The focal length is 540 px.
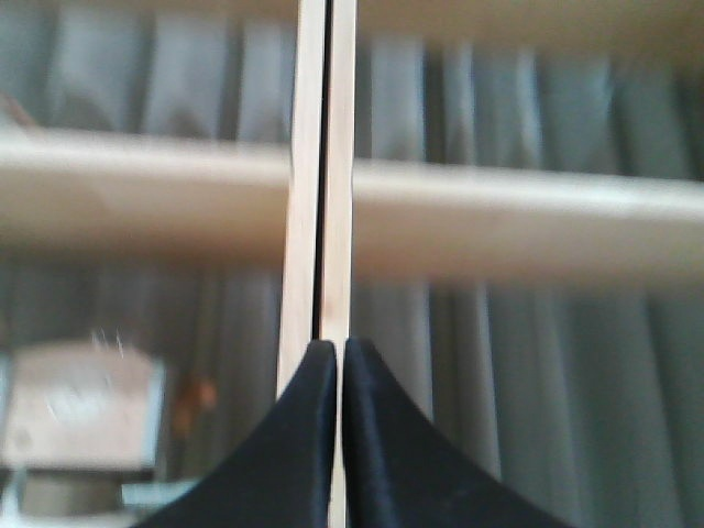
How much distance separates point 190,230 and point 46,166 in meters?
0.14

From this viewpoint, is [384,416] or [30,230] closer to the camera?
[384,416]

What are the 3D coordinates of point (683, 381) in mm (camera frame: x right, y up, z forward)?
(428, -173, 673)

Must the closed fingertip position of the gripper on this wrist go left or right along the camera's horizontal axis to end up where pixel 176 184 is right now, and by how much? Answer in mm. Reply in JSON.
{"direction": "left", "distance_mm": 120}

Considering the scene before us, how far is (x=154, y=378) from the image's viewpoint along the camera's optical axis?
45.5 cm

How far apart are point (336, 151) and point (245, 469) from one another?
0.33 m

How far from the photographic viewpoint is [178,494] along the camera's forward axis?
0.51 metres

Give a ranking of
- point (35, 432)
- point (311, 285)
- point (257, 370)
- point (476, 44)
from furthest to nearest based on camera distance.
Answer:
point (476, 44) → point (257, 370) → point (35, 432) → point (311, 285)

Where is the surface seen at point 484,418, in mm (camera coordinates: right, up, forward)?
(173, -209, 640)

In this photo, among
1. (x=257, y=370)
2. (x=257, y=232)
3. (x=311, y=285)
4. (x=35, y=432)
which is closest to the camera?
(x=311, y=285)

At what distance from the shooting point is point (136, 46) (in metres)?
0.73

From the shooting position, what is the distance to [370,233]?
47.3cm

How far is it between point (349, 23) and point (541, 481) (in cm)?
54.2

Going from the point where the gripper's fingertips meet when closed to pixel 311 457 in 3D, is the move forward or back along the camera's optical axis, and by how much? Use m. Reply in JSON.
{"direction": "back", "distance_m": 0.048}

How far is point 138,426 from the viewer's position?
444 millimetres

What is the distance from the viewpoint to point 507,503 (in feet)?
0.20

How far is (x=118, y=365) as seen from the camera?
1.491ft

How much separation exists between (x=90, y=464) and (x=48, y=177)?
8.83 inches

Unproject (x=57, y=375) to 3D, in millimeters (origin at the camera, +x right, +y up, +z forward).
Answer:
(-228, -109, 443)

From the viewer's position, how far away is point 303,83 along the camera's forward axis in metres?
0.41

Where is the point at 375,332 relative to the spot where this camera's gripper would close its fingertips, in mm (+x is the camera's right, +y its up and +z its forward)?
(45, -81, 535)

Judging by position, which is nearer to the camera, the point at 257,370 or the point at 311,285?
the point at 311,285

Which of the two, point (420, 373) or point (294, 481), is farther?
point (420, 373)

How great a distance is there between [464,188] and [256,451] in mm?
350

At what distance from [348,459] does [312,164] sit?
0.30 metres

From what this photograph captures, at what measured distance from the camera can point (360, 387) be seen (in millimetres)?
93

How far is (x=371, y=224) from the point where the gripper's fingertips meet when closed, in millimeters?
336
